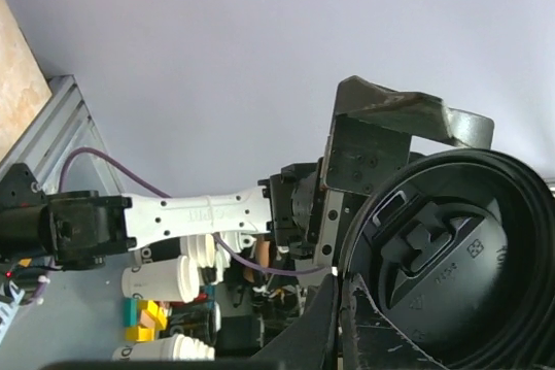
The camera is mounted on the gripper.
need width of the white paper cup at x=160, y=280

7.3 centimeters wide.

Whats the length of the white paper cup at x=160, y=280

Probably 13.9 centimeters.

